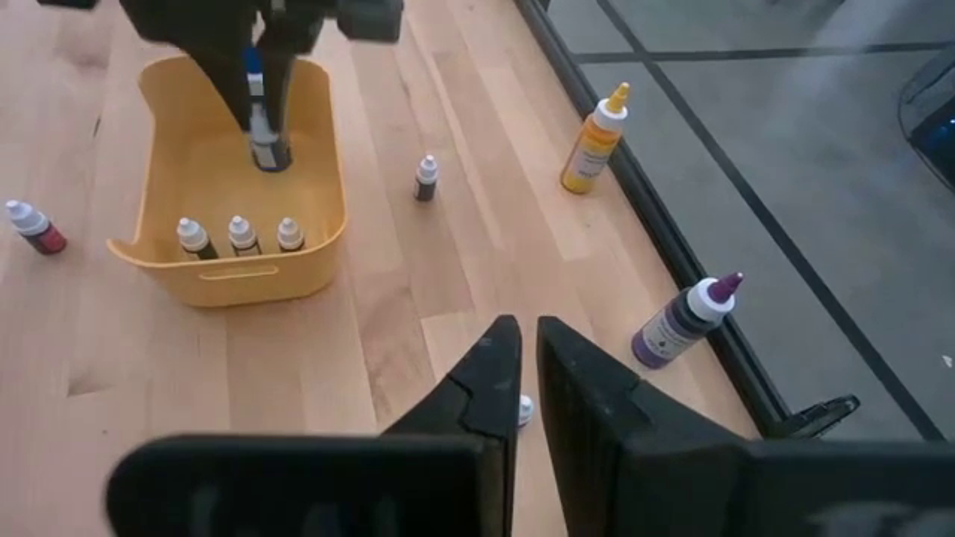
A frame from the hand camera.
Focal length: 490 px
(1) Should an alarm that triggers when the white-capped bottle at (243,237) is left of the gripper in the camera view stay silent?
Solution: no
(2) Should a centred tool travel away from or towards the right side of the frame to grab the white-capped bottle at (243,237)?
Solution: away from
